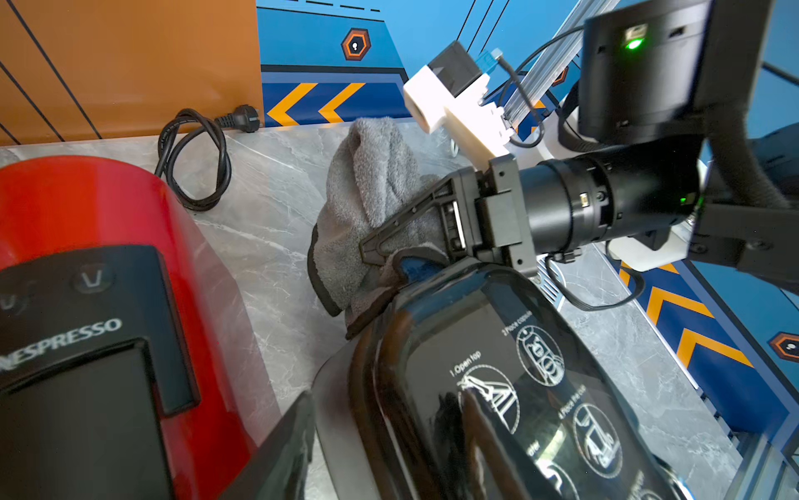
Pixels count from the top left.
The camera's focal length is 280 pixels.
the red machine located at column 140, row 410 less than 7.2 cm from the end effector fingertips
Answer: no
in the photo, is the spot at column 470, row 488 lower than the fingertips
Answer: Yes.
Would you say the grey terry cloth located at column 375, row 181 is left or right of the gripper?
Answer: Left, judging by the image.
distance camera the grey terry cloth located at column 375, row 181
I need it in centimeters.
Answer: Estimated at 18.4 cm.
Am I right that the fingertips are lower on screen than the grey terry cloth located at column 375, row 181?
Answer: Yes.
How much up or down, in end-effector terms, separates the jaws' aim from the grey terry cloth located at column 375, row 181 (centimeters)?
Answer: It's 4.0 cm up.
